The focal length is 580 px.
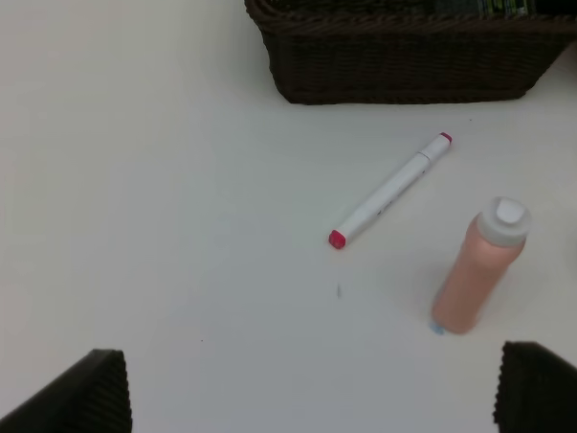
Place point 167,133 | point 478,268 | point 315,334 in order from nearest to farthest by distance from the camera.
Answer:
point 478,268
point 315,334
point 167,133

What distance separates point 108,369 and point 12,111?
1.421 ft

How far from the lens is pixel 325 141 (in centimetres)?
49.4

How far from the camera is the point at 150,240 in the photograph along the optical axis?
1.418 feet

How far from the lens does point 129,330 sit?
400 mm

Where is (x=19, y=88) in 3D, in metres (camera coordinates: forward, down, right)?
(0.494, -0.107, -0.224)

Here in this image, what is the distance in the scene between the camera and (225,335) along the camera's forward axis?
1.323 feet

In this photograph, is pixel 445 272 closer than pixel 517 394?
No

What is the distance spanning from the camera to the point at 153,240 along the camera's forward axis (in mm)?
432

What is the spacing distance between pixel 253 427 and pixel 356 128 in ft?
0.855

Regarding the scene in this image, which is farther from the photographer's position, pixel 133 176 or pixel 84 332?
pixel 133 176

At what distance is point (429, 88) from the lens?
0.510 metres

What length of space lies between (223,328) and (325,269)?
3.44 inches

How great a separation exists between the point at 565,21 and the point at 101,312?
40.0cm

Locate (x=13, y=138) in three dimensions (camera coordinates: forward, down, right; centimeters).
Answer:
(46.9, -6.2, -21.8)

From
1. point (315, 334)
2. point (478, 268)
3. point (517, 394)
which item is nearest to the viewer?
point (517, 394)

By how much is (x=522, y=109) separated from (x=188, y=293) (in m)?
0.343

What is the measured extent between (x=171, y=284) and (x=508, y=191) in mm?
285

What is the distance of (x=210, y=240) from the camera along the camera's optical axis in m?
0.436

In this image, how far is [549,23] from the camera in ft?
1.443

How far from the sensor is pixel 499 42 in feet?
1.502

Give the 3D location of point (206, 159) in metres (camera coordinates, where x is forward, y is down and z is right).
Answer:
(0.472, -0.046, -0.067)
